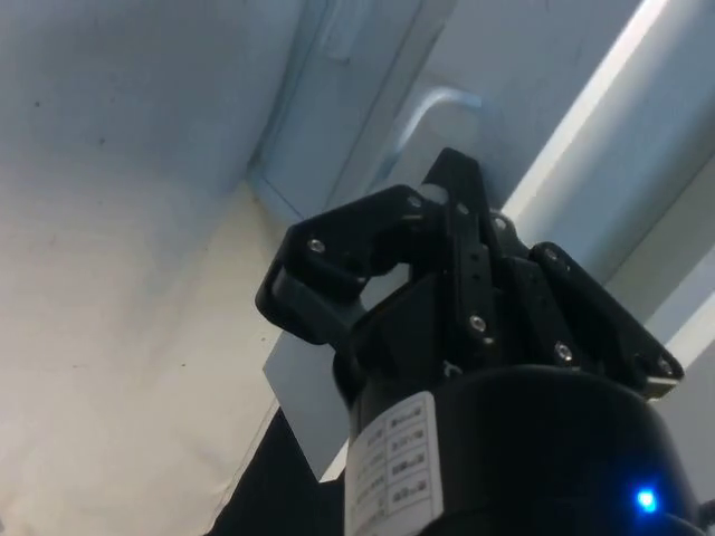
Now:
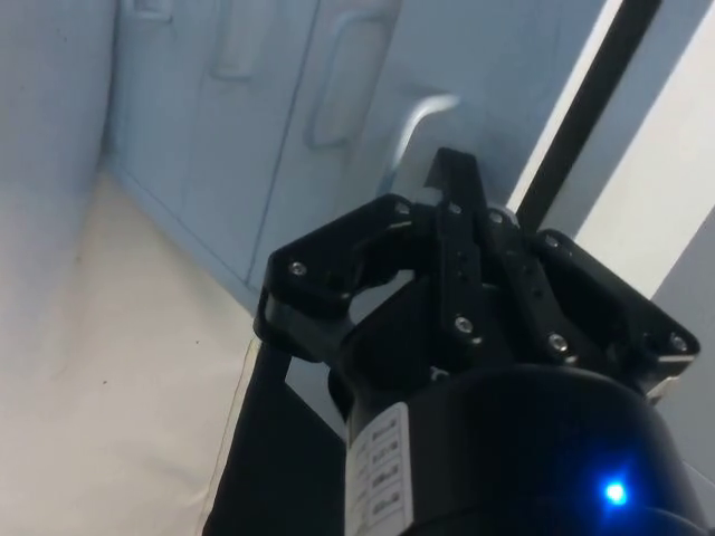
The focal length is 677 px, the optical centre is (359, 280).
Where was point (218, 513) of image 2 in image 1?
[232, 506]
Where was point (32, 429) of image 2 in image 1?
[117, 399]
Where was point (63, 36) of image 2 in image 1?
[251, 62]
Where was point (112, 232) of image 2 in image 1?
[233, 232]
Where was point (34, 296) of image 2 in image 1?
[159, 279]
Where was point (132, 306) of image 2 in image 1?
[227, 299]
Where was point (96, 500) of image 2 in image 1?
[143, 476]
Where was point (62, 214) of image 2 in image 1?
[202, 211]
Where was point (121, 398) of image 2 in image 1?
[192, 382]
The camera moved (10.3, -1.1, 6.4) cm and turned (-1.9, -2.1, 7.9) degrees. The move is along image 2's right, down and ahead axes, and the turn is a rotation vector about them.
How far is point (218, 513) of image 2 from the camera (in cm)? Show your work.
Same point in image 1: (232, 506)
Lens distortion: small
With the camera's turn undone = (232, 506) rotated by (1.9, 2.1, -7.9) degrees = (289, 494)
Disparity in x = 289 − 218 = 71 px
Pixels from centre = 289 − 359 = -70 px
Depth = (focal length × move right − pixels from centre × move ahead) / disparity = (677 × 10.3 − (-70) × 6.4) / 71 = (6973.1 − (-448)) / 71 = 7421.1 / 71 = 104.5 cm
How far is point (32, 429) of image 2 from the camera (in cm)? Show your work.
Same point in image 1: (117, 399)
Lens distortion: small
With the camera's turn undone = (117, 399) rotated by (1.9, 2.1, -7.9) degrees = (163, 405)
Disparity in x = 163 − 32 = 131 px
Pixels from centre = 163 − 359 = -196 px
Depth = (focal length × move right − pixels from centre × move ahead) / disparity = (677 × 10.3 − (-196) × 6.4) / 131 = (6973.1 − (-1254.4)) / 131 = 8227.5 / 131 = 62.8 cm
